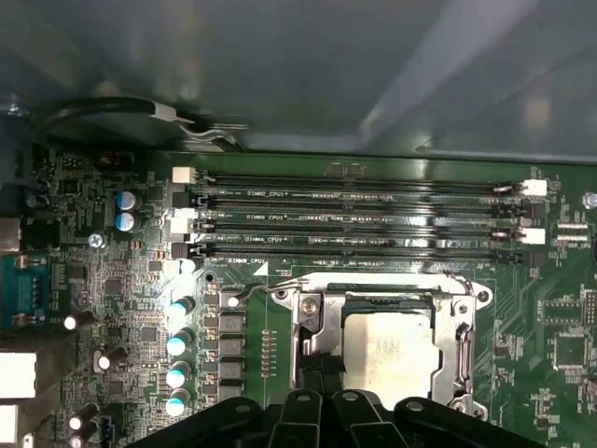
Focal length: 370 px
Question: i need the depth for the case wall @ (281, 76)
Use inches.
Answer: Roughly 3.8 inches.

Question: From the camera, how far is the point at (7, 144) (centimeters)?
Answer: About 11.6 centimeters from the camera.

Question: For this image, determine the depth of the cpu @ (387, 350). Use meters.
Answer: 0.164 meters.

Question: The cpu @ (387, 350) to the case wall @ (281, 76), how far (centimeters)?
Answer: 12.4 centimeters or so.

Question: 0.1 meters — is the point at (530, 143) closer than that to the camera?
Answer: No.

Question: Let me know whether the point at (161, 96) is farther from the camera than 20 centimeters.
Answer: No.

